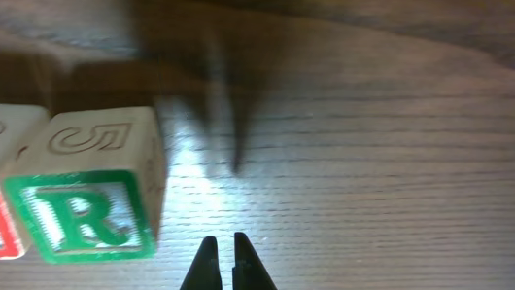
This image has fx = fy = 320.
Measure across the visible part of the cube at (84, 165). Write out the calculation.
True size ≈ 4.0 cm
Edges: (80, 112), (92, 261)
Size in pixels = √((92 − 80)² + (261 − 112)²) = 149 px
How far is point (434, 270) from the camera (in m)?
0.138
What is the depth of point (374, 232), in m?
0.124
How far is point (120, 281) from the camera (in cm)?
13.7
